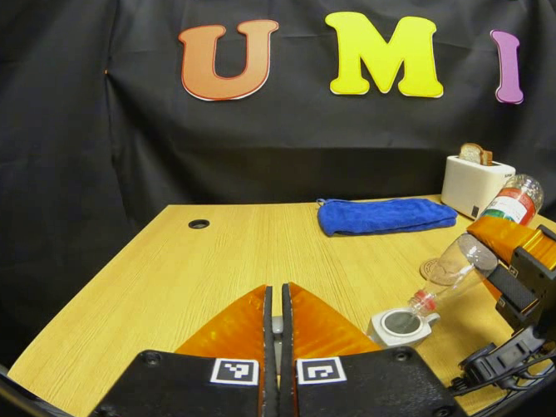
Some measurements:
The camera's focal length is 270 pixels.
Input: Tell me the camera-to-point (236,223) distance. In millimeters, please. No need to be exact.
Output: The range from the camera to point (236,223) is 645mm.
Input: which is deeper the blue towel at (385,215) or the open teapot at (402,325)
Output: Given the blue towel at (385,215) and the open teapot at (402,325), the farther one from the lens is the blue towel.
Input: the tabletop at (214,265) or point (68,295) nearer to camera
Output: The tabletop at (214,265) and point (68,295) differ in depth, and the closer of them is the tabletop at (214,265).
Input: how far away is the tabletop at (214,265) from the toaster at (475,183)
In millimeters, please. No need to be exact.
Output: The vector from the toaster at (475,183) to the tabletop at (214,265) has a length of 635mm.
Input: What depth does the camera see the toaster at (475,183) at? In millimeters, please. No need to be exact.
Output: From the lens, the toaster at (475,183) is about 529mm away.
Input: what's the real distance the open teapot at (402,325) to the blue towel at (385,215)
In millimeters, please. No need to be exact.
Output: Taking depth into account, the open teapot at (402,325) and the blue towel at (385,215) are 401mm apart.
